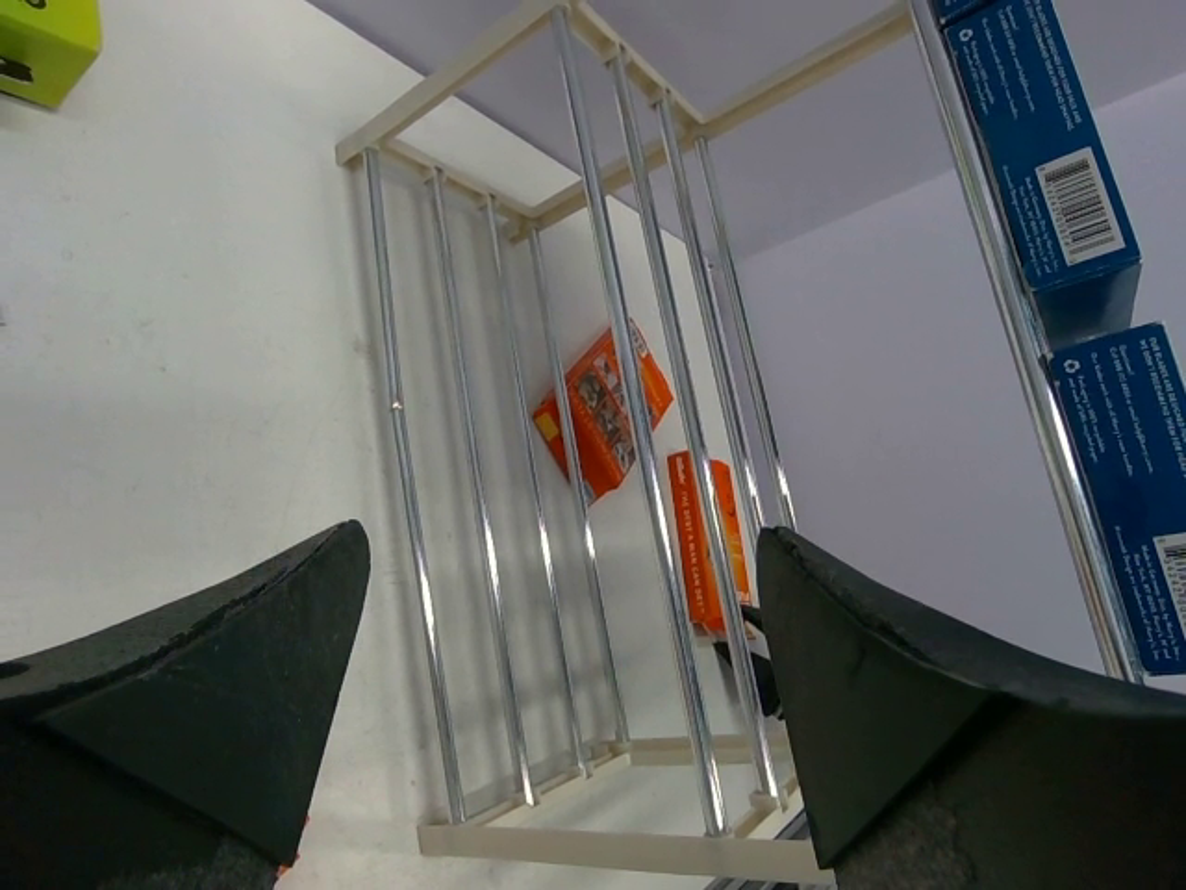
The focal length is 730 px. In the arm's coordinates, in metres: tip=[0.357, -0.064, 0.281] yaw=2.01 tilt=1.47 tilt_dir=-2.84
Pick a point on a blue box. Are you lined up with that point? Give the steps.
Blue box: at (1077, 249)
Spot straight below the gripper: (56, 685)
Error right in the image ≈ 0.138 m
Error up in the image ≈ 0.127 m
Image right, in the arm's axes = (cos(yaw), sin(yaw)) = (cos(2.01), sin(2.01)) = (-0.425, 0.905)
Image up, in the arm's axes = (-sin(yaw), cos(yaw)) = (-0.905, -0.425)
Move = error right × image right + error up × image up = 0.138 × (-0.425, 0.905) + 0.127 × (-0.905, -0.425) = (-0.174, 0.071) m
New position = tip + move = (0.357, -0.064) + (-0.174, 0.071) = (0.183, 0.007) m
Distance to move = √((-0.174)² + 0.071²) = 0.188 m
Lined up (within 0.02 m)? 0.188 ≥ 0.02, so no
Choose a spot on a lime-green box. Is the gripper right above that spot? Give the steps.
Lime-green box: at (50, 38)
Spot straight below the gripper: (56, 685)
Error right in the image ≈ -0.105 m
Error up in the image ≈ 0.243 m
Image right, in the arm's axes = (cos(yaw), sin(yaw)) = (cos(2.01), sin(2.01)) = (-0.425, 0.905)
Image up, in the arm's axes = (-sin(yaw), cos(yaw)) = (-0.905, -0.425)
Move = error right × image right + error up × image up = -0.105 × (-0.425, 0.905) + 0.243 × (-0.905, -0.425) = (-0.175, -0.198) m
New position = tip + move = (0.357, -0.064) + (-0.175, -0.198) = (0.182, -0.262) m
Distance to move = √((-0.175)² + (-0.198)²) = 0.264 m
Lined up (within 0.02 m)? 0.264 ≥ 0.02, so no
